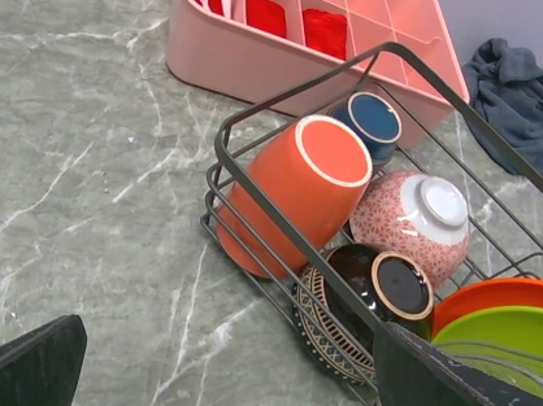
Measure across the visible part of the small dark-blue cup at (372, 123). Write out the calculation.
Physical size: about 5.2 cm
Opposite edges: (349, 98), (394, 147)
Size in pixels = sqrt((394 - 349)^2 + (147 - 98)^2) = 67 px
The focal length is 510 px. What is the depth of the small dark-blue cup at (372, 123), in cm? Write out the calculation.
Depth = focal length * physical size / size in pixels = 510 * 5.2 / 67 = 39.6 cm
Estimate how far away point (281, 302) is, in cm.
41.0
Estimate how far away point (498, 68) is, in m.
0.665
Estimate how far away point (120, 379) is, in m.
0.332
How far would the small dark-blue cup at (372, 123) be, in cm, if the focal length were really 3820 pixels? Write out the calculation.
Depth = focal length * physical size / size in pixels = 3820 * 5.2 / 67 = 296.5 cm
